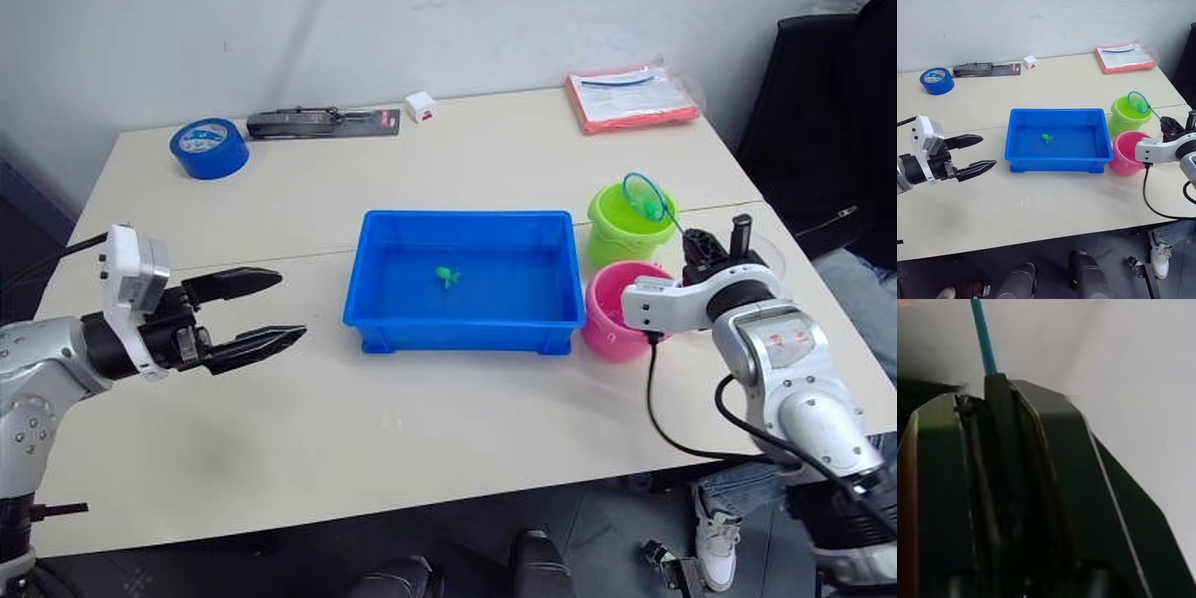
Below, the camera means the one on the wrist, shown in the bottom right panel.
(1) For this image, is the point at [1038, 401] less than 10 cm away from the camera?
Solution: Yes
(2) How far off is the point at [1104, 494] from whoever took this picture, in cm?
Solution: 6.7 cm from the camera.
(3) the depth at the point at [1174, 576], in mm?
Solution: 66 mm from the camera.
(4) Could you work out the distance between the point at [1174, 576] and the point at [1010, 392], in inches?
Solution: Estimated: 1.4 in.
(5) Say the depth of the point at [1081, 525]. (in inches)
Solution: 2.5 in or so.
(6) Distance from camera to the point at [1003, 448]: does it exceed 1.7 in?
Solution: Yes
